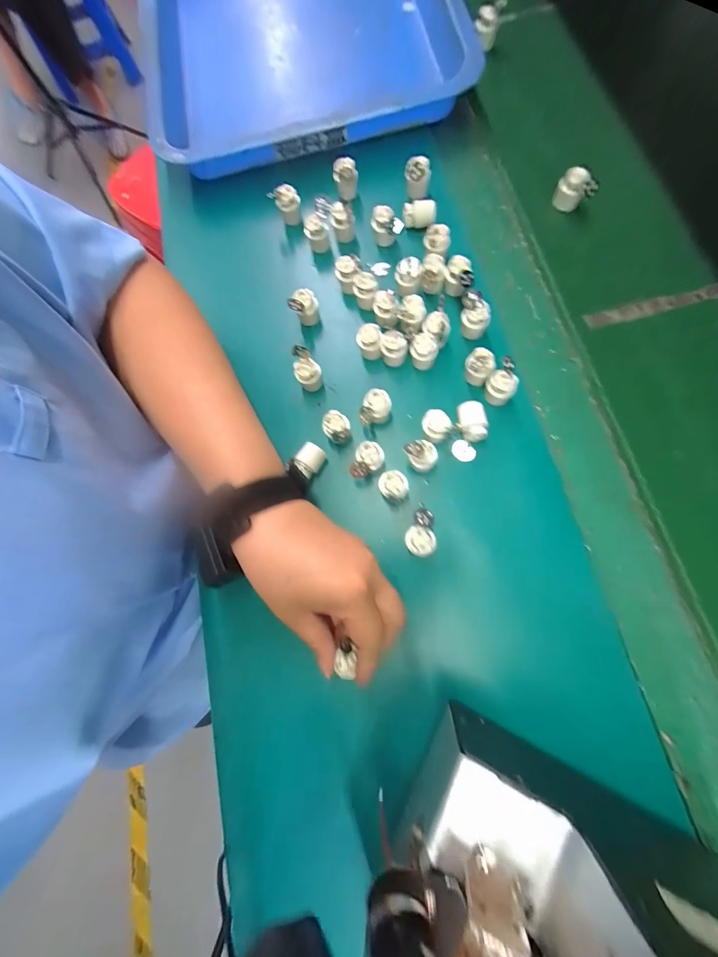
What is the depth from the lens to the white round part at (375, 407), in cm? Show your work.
Edge pixels: (375, 388), (375, 425)
Real size parallel to the image plane ≈ 3.1 cm
Apparent size = 425 − 388 = 37 px
Focal length ≈ 360 px
Distance from the camera = focal length × real size ÷ apparent size = 360 × 3.1 ÷ 37 = 30.2 cm
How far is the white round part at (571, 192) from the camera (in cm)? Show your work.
Edge pixels: (551, 205), (591, 173)
Real size parallel to the image plane ≈ 4.8 cm
Apparent size = √((591 − 551)² + (205 − 173)²) = 51 px
Distance from the camera = focal length × real size ÷ apparent size = 360 × 4.8 ÷ 51 = 33.9 cm
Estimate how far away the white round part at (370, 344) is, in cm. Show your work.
Edge pixels: (368, 322), (368, 361)
Real size parallel to the image plane ≈ 3.4 cm
Apparent size = 361 − 322 = 39 px
Distance from the camera = focal length × real size ÷ apparent size = 360 × 3.4 ÷ 39 = 31.4 cm
